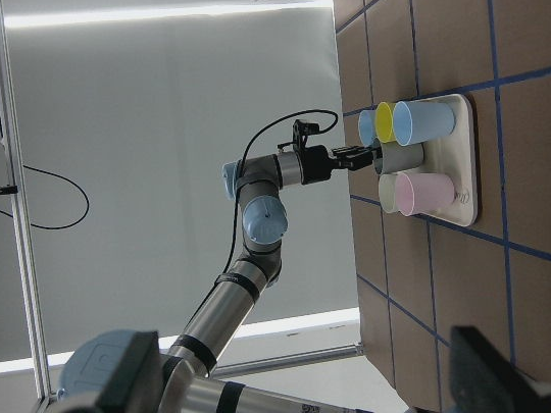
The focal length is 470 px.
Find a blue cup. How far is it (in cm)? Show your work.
Location: (418, 121)
Edge pixels: (393, 124), (454, 120)
Span in the image = √((454 - 393)² + (124 - 120)²) = 61 px
Real span ≈ 10.0 cm
Depth = focal length · real span / span in the image = 470 · 10.0 / 61 = 77.0 cm
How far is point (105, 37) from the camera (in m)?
2.51
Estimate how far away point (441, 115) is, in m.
0.80
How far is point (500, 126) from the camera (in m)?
0.69
